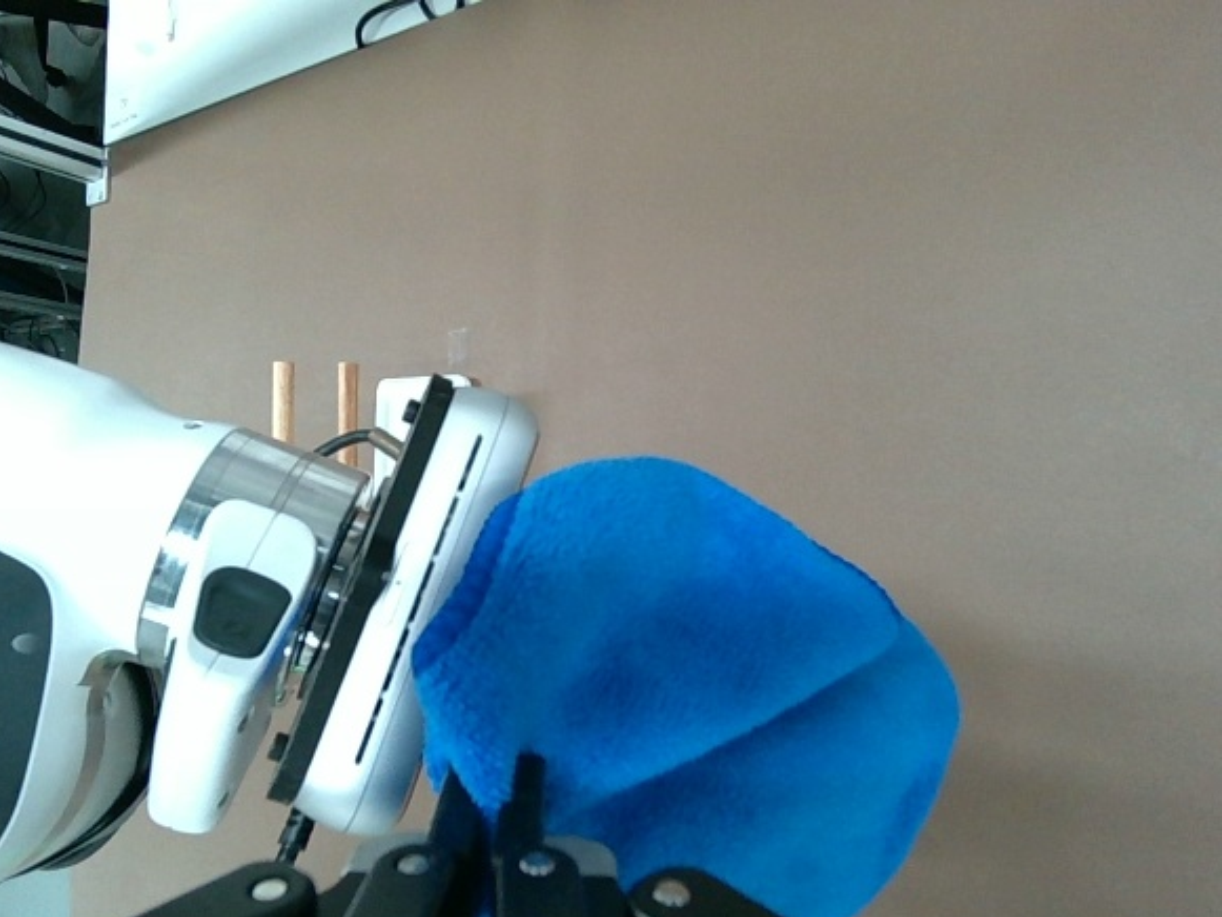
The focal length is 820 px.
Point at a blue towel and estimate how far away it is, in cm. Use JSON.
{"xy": [732, 705], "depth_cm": 15.0}
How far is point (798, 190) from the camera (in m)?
0.51
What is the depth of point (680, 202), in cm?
56.2
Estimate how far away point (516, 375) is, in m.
0.65
